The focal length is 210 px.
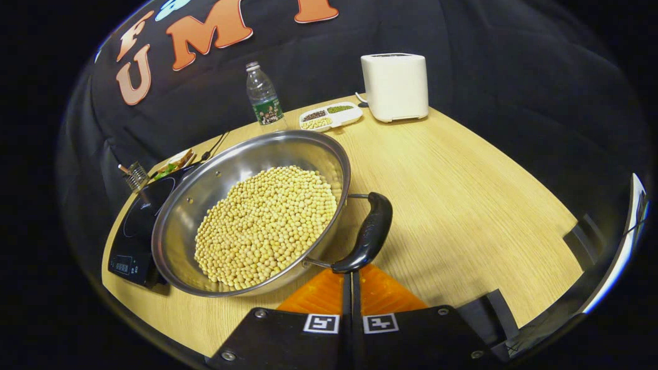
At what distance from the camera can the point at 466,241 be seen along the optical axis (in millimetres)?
146

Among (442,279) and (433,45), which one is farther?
(433,45)

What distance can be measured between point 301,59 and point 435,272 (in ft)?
2.303

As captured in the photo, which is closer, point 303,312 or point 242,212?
point 303,312

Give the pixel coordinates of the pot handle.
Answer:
[367, 232]

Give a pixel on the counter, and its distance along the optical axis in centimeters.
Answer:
(466, 194), 18.6 centimeters

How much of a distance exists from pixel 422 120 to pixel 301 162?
0.837 feet

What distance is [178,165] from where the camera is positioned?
0.411 meters

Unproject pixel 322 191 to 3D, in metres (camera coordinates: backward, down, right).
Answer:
(-0.237, 0.009, -0.008)

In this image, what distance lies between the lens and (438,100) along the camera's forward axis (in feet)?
2.050

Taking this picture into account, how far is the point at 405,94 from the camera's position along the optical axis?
0.300 meters

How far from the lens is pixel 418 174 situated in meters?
0.234

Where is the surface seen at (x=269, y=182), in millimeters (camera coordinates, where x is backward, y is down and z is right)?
(-276, -3, -86)

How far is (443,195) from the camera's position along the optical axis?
19.6 centimetres

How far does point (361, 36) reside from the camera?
18.88 inches

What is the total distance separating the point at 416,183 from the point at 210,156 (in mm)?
499

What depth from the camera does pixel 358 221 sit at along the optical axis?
0.669 ft

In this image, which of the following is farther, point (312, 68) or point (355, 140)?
point (312, 68)

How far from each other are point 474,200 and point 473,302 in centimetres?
12.8
